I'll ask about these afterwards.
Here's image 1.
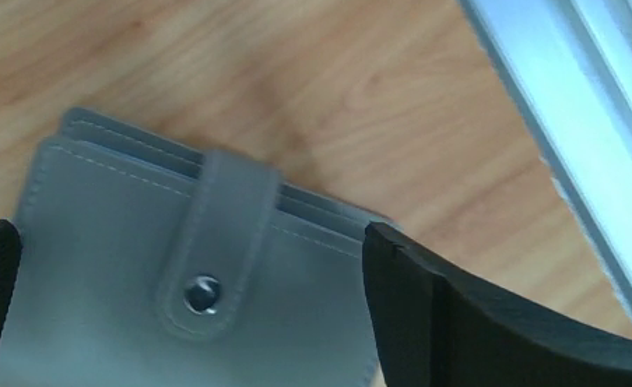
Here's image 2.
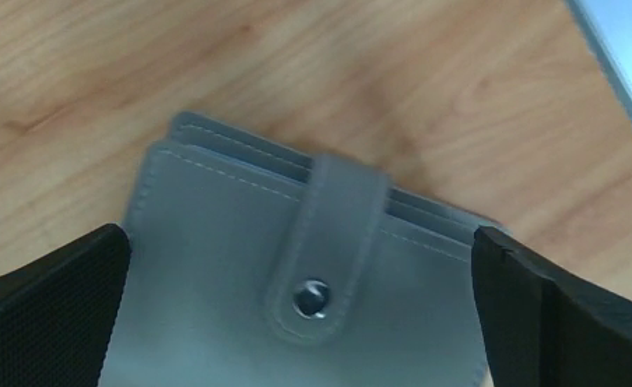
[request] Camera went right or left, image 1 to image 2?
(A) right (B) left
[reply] (B)
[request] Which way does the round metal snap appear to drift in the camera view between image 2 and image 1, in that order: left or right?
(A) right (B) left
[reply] (B)
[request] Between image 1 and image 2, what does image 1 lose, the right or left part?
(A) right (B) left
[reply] (B)
